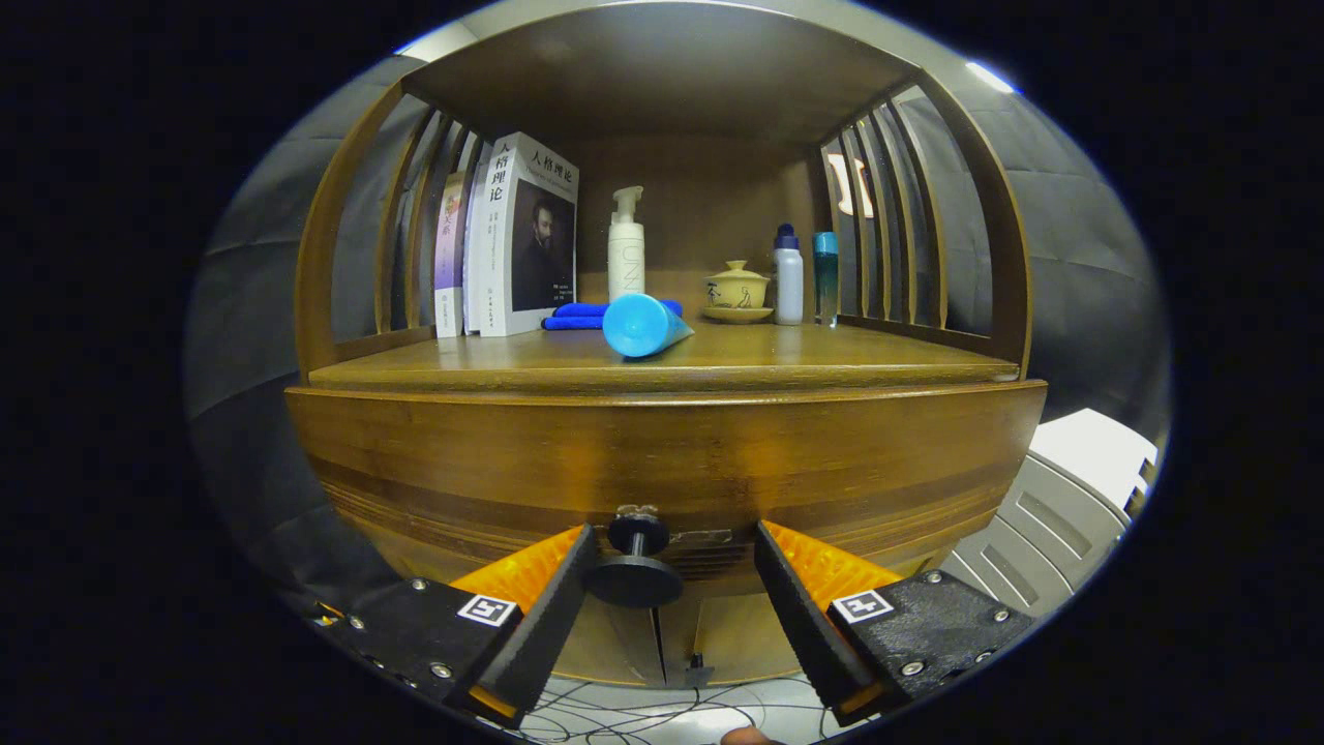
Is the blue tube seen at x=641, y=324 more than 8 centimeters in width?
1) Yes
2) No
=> 2)
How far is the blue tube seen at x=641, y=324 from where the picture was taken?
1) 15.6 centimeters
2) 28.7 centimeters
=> 1)
